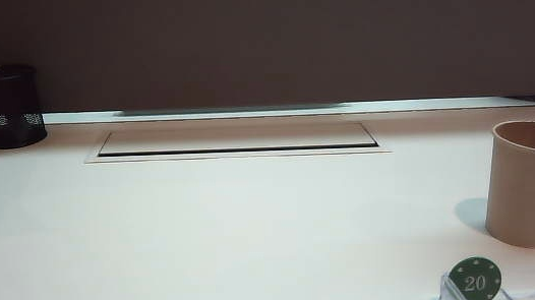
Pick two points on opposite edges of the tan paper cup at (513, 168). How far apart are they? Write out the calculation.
True span ≈ 10.8 cm
Endpoints: (513, 121), (513, 244)
Span in pixels = 244 - 121 = 123 px
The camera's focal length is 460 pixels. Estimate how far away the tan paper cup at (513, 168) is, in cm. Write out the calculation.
Depth = focal length * true span / span in pixels = 460 * 10.8 / 123 = 40.4 cm
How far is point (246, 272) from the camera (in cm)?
37.9
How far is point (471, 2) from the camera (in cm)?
64.9
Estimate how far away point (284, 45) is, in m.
0.675
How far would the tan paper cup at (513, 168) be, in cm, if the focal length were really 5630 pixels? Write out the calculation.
Depth = focal length * true span / span in pixels = 5630 * 10.8 / 123 = 494.3 cm
